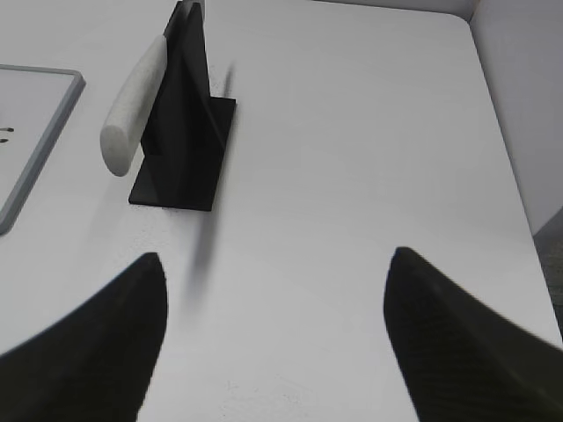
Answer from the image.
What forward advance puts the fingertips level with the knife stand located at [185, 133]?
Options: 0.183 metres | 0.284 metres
0.284 metres

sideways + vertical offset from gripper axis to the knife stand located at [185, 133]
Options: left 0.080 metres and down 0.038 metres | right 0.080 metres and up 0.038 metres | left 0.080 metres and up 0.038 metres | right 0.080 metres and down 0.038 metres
left 0.080 metres and down 0.038 metres

